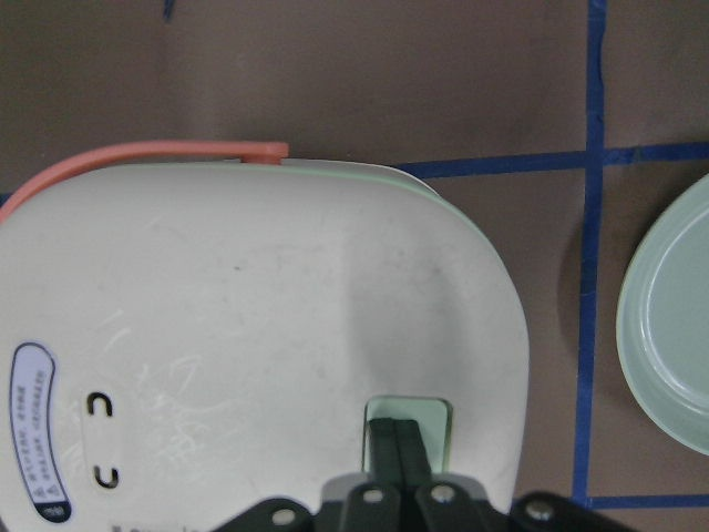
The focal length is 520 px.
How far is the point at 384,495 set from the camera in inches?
4.45

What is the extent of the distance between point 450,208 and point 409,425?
0.066 m

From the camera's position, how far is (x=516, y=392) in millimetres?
158

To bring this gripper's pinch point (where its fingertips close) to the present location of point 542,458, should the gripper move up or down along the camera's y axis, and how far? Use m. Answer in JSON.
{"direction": "down", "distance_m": 0.077}

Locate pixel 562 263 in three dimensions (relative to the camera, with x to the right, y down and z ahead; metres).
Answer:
(0.130, -0.002, 0.326)

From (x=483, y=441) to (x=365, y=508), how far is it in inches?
2.38

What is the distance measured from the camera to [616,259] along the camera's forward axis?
0.323 m

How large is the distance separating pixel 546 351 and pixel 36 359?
291 millimetres

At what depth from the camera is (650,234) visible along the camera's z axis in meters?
0.298

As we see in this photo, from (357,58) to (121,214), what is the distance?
203 mm

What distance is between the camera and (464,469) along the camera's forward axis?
0.159 meters

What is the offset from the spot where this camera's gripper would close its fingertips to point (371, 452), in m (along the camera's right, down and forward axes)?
(-0.008, -0.006, -0.018)

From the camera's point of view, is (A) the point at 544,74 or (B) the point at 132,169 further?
(A) the point at 544,74

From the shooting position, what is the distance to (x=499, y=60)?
302 millimetres

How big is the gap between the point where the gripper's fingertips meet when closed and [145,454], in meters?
0.078

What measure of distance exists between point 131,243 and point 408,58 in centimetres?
21.7

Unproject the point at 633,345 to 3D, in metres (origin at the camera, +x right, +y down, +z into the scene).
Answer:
(0.170, 0.049, 0.317)

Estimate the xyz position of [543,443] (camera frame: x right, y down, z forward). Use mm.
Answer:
(129, 123, 357)

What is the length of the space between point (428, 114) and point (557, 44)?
0.272 ft

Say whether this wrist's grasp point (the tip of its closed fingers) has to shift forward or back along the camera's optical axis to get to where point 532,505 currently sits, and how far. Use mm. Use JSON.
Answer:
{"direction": "back", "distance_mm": 54}

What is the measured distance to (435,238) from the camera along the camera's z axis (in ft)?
0.485

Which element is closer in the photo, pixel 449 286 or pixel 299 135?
pixel 449 286

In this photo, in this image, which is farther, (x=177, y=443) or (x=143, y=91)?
(x=143, y=91)

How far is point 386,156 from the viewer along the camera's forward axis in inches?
12.56

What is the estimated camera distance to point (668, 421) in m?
0.325
